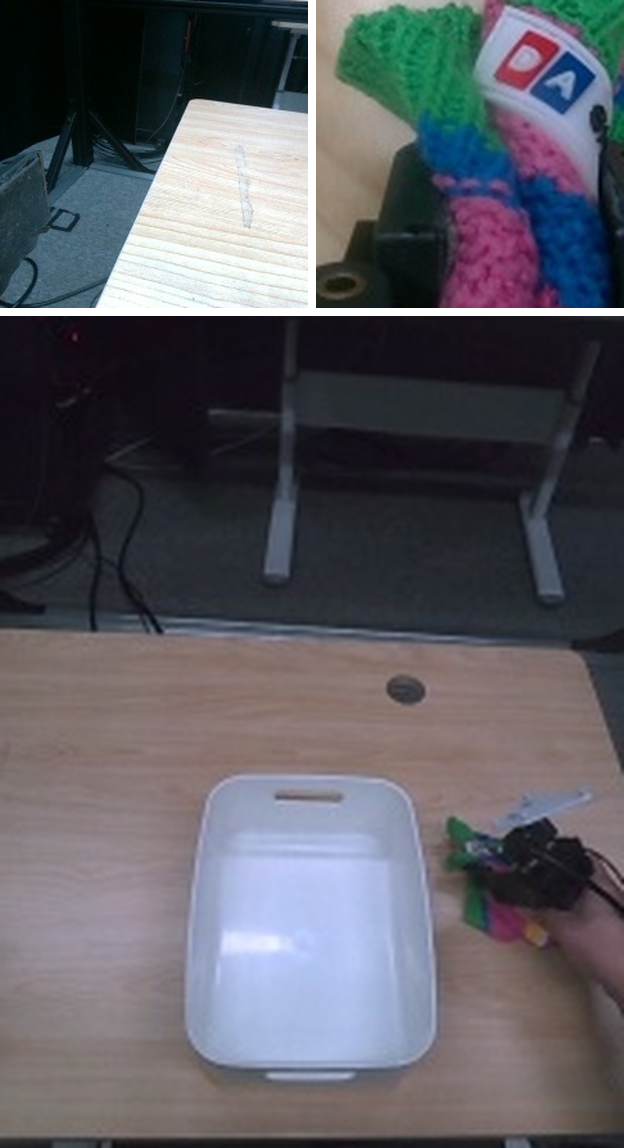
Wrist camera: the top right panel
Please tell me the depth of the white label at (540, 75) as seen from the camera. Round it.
9 cm.
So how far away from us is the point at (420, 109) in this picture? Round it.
9 cm.
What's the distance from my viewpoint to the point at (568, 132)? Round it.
9 cm.
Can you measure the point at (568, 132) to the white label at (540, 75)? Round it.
1 cm.
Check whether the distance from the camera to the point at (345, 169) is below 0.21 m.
Yes.
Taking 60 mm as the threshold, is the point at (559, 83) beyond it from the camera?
Yes.
